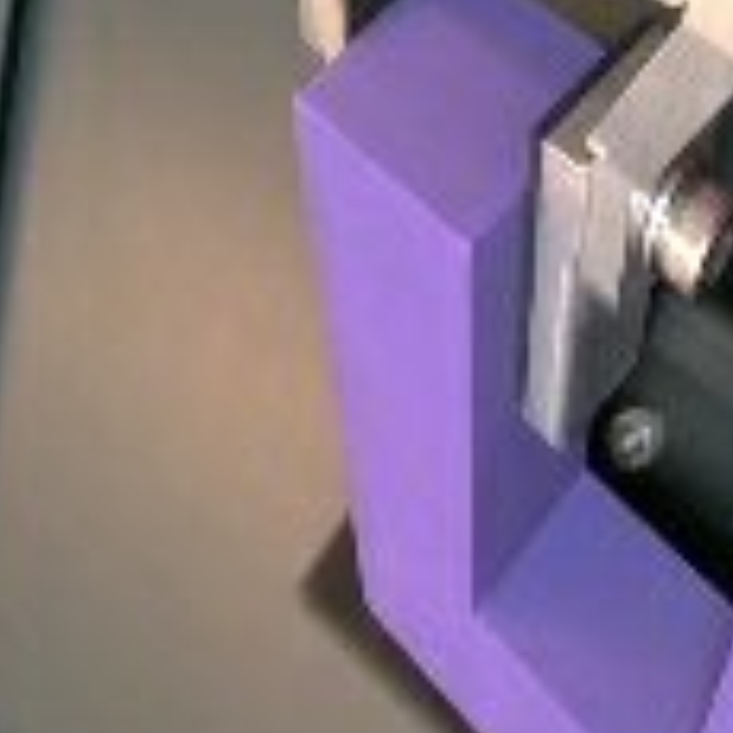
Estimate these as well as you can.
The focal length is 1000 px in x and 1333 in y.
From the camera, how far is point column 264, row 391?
about 26.1 centimeters
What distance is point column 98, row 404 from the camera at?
about 29.7 centimeters
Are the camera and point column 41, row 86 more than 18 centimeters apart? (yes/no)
yes
